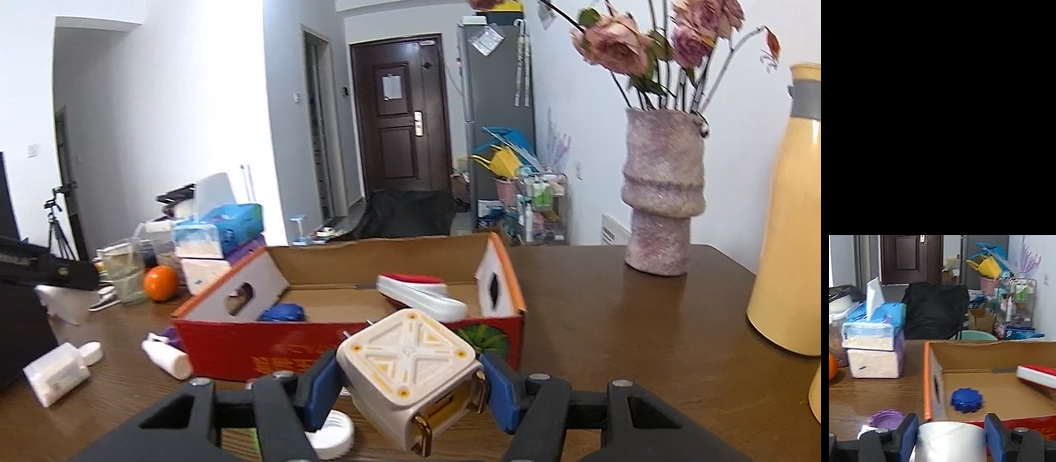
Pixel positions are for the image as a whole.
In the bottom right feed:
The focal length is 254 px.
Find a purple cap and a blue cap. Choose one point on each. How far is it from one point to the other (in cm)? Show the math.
Purple cap: at (886, 419), depth ≈ 37.1 cm
Blue cap: at (966, 399), depth ≈ 41.5 cm
Offset in the image plane ≈ 12.7 cm
Depth offset = 41.5 − 37.1 = 4.4 cm
Straight-line distance = √(offset in the image plane² + depth offset²) = √(12.7² + 4.4²) = 13.4 cm
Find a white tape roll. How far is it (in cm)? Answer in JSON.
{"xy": [950, 448], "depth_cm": 12.0}
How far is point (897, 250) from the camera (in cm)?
441.0
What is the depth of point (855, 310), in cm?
51.7
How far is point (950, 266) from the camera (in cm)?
444.2
